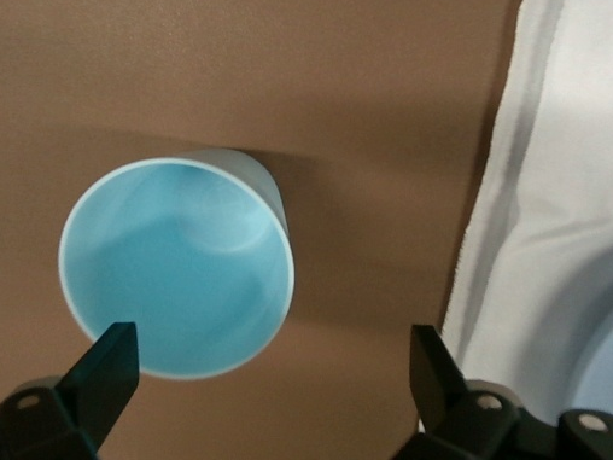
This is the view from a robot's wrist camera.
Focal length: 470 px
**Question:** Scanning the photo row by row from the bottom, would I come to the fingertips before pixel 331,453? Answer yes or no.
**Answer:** No.

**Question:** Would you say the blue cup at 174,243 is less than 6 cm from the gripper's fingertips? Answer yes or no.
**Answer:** No.

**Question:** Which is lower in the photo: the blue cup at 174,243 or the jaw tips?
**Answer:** The jaw tips.

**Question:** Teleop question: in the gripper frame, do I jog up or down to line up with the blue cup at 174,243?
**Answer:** Up.

